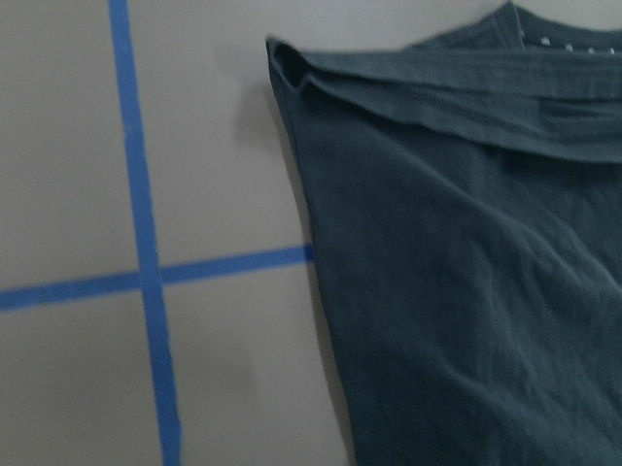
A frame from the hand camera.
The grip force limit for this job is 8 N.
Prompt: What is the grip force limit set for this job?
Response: 8 N

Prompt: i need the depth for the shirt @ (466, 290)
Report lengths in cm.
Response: 23.5 centimeters

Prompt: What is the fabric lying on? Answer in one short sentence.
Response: The fabric is lying on a pale surface marked with blue lines.

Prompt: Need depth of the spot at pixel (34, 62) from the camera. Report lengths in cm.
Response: 23.3 centimeters

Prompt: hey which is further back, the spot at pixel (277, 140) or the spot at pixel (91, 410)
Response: the spot at pixel (277, 140)

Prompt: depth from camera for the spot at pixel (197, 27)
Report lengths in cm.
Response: 25.9 centimeters

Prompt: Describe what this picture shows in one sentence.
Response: A dark blue-green piece of fabric, partly folded over near the top, lies on a pale surface with crossing blue lines.

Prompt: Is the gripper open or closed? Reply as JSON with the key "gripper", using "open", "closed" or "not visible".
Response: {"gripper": "not visible"}

